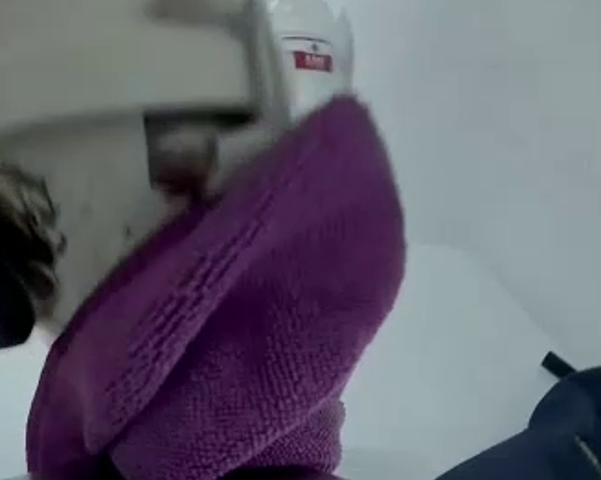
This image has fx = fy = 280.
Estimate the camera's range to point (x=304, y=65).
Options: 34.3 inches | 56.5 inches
34.3 inches
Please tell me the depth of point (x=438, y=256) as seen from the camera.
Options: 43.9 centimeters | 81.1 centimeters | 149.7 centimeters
43.9 centimeters
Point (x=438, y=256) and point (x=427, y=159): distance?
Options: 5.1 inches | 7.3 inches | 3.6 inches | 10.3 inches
10.3 inches
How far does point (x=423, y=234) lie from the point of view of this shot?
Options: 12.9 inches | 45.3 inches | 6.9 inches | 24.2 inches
24.2 inches
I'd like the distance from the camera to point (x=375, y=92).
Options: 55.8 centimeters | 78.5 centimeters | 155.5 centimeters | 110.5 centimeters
78.5 centimeters
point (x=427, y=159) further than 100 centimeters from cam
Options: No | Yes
No
